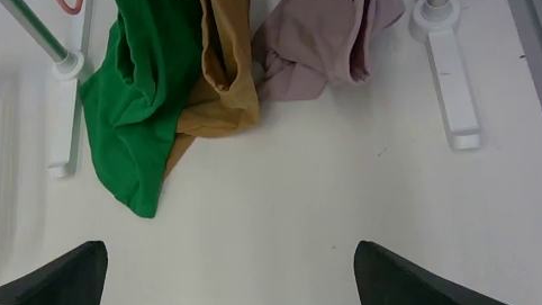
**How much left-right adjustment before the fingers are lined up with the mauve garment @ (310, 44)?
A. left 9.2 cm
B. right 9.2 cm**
B.

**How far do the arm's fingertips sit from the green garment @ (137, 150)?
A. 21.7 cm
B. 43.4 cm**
B.

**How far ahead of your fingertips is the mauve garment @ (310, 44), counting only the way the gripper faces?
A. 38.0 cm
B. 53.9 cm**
A.

